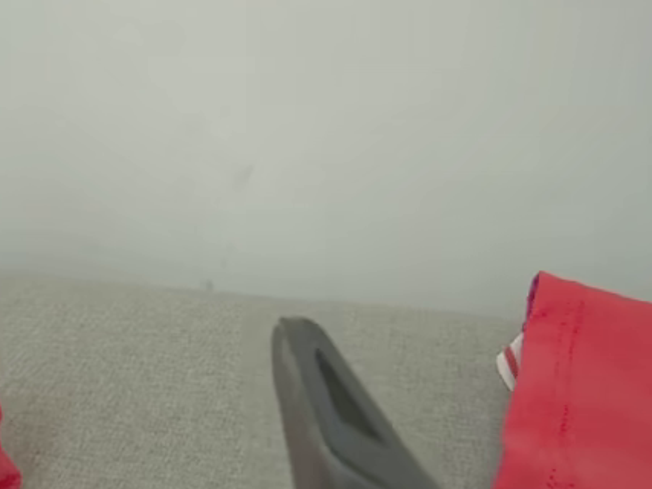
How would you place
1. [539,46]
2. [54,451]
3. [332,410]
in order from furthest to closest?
[539,46]
[54,451]
[332,410]

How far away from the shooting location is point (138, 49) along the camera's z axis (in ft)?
1.465

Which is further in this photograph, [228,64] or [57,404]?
[228,64]

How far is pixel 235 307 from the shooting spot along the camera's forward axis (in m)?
0.368

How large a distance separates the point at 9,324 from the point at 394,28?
0.855ft

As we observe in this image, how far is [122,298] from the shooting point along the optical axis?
37.0 cm

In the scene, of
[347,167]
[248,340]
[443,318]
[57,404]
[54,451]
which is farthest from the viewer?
[347,167]

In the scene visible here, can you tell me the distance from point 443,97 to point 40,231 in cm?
29.0

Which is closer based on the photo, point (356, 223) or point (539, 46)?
point (539, 46)

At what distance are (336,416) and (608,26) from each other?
381mm

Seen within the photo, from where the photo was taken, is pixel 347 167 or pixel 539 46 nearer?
pixel 539 46

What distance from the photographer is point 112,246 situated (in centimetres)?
52.3

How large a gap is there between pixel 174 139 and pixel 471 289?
211mm

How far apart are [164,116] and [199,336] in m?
0.186

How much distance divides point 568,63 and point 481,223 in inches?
4.07

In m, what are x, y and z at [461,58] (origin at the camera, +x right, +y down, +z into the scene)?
(0.071, -0.101, 0.436)

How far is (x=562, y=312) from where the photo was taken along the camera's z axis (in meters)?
0.300

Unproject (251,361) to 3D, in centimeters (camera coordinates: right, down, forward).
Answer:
(-3.2, 5.0, 32.0)

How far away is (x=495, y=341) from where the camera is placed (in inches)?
13.71

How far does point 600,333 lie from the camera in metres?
0.294

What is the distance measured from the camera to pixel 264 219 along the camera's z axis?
0.499 metres

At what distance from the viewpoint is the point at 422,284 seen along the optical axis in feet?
1.677

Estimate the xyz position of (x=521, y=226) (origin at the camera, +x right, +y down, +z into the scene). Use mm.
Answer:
(112, -10, 483)
